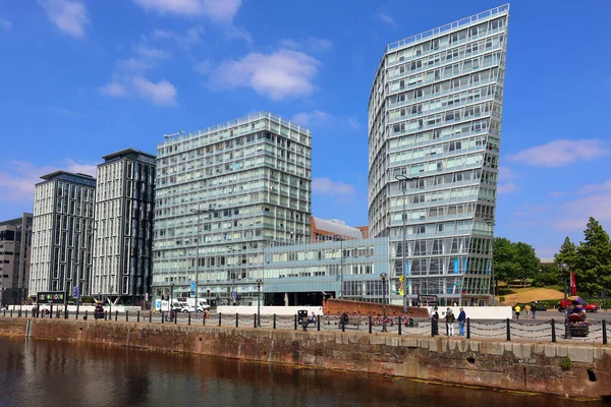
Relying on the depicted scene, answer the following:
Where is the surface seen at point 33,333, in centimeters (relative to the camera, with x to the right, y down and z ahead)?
(-3034, 1446, 6078)

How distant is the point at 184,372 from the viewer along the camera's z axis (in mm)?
33469

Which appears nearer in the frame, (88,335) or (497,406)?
(497,406)

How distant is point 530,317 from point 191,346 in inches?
1332

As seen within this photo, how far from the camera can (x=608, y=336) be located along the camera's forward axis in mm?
26922

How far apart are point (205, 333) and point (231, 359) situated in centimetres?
391

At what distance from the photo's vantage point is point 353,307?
62.7 metres

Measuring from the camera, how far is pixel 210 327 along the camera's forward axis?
40.5m

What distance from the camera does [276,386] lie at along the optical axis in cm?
2845

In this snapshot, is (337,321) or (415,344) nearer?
(415,344)

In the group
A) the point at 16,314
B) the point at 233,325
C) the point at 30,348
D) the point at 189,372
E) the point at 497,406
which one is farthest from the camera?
the point at 16,314

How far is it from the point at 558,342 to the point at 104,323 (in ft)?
134

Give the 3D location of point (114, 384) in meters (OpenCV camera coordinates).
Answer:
(-10.75, 10.17, 30.72)

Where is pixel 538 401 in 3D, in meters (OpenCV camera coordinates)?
(9.57, 8.15, 22.45)

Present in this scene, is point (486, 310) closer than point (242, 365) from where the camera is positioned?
No

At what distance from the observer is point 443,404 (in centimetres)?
2298

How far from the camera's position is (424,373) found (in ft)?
89.6

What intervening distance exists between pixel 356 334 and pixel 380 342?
5.94 feet

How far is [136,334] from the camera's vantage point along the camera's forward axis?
4688cm

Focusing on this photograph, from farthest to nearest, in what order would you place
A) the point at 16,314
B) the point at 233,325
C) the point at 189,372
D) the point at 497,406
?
the point at 16,314
the point at 233,325
the point at 189,372
the point at 497,406

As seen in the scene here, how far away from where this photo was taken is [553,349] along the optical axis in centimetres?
2311

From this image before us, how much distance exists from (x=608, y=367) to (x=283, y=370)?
17327 mm

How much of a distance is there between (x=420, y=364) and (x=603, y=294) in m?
61.4
